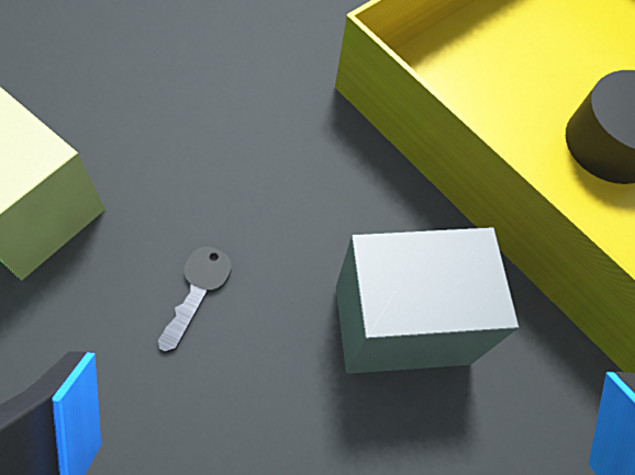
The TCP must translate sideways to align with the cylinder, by 13 cm right.
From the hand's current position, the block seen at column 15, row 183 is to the left.
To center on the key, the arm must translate left.
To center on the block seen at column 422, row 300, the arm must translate right.
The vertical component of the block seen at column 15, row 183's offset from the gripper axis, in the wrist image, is 3 cm up.
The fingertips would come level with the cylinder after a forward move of 16 cm.
